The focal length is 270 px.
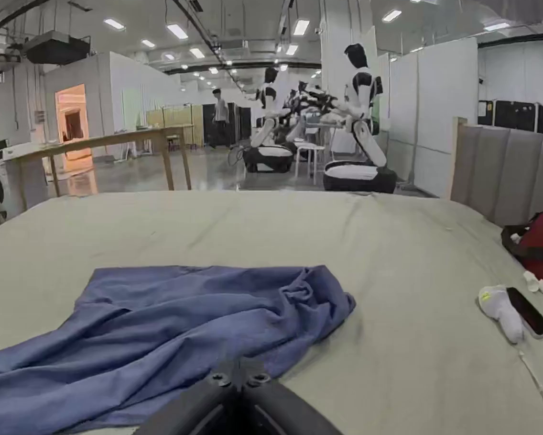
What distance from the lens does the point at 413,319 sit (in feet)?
1.189

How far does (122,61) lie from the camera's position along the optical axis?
5.757 metres

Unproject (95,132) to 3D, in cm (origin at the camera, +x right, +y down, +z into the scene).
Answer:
(-448.4, -234.1, 589.5)

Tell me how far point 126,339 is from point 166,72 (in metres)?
8.534

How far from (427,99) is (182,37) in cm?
635.9

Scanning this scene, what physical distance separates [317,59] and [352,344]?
27.703 feet

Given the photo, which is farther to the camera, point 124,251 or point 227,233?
point 227,233

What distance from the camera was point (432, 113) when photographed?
2.595 m

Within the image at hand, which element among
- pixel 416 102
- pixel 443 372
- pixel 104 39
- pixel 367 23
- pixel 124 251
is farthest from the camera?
pixel 104 39

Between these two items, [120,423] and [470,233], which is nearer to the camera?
[120,423]

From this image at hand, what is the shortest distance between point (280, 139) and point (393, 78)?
2213mm

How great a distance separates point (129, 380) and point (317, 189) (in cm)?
293.9

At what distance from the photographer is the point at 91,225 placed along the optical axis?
720 mm

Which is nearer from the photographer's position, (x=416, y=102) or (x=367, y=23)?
(x=416, y=102)

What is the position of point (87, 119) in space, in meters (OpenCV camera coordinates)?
(-4.719, -2.728, 5.758)

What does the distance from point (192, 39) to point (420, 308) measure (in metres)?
8.653

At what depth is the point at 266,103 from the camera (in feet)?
11.603

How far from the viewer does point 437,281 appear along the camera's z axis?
1.504 feet

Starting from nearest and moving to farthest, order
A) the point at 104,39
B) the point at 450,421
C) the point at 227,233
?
the point at 450,421 < the point at 227,233 < the point at 104,39

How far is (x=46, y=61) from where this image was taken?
4.397 metres

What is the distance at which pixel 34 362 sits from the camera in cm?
22.0

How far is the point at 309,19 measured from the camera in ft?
19.319

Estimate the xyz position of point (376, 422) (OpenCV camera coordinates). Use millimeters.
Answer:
(114, 201, 210)
